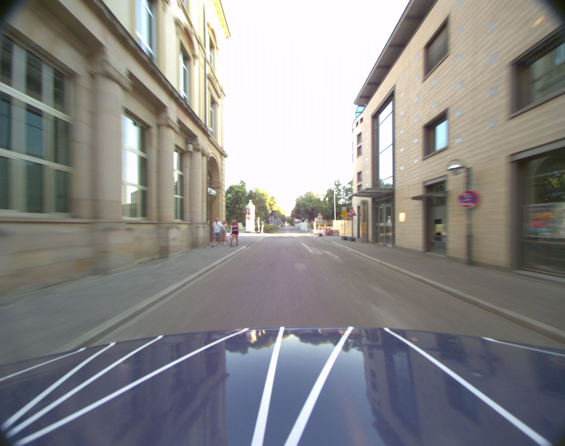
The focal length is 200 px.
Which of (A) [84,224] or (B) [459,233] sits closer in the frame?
(A) [84,224]

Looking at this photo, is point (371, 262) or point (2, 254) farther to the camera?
point (371, 262)

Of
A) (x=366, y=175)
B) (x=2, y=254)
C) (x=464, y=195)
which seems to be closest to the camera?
(x=2, y=254)

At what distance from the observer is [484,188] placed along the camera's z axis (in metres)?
6.44

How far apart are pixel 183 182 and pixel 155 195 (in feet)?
8.84

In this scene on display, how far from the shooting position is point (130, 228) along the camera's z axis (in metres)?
6.98

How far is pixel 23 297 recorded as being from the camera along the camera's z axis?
4038 mm

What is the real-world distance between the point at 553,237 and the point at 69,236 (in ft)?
39.3

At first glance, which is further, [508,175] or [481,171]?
[481,171]

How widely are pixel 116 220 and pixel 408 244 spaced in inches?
484

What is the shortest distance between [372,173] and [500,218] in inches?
384

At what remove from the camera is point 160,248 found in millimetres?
8302

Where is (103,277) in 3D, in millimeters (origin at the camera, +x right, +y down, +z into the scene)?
(-4823, 1471, 5426)

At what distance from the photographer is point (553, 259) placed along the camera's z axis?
545 cm

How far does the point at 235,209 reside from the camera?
171 feet

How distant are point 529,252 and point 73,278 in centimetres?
1200

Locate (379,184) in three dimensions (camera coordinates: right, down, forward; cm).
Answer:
(684, -268, 1435)

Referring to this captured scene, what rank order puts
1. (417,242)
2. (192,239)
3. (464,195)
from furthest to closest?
(192,239) → (417,242) → (464,195)

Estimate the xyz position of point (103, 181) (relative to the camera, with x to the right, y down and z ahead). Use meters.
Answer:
(-4.98, -1.14, 5.64)

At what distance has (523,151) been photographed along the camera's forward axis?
212 inches

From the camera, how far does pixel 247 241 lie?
17.2 metres

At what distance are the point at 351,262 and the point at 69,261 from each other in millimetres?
9238

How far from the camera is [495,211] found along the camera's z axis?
6.12 meters
